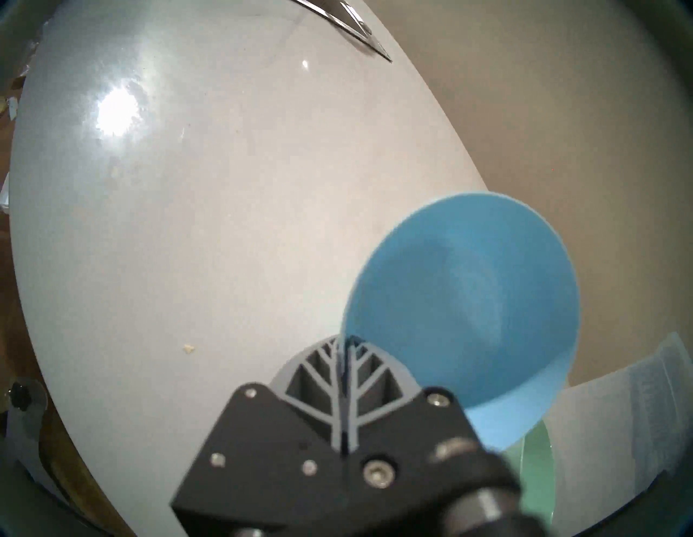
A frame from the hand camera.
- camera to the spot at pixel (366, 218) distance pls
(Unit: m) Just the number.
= 0.195
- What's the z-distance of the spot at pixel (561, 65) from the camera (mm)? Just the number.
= 643
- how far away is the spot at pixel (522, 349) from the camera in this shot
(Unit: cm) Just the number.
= 16.4
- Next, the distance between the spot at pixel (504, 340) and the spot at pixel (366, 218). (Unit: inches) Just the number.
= 5.1
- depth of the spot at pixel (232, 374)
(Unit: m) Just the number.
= 0.091
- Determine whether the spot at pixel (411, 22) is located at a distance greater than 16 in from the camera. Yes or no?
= Yes.
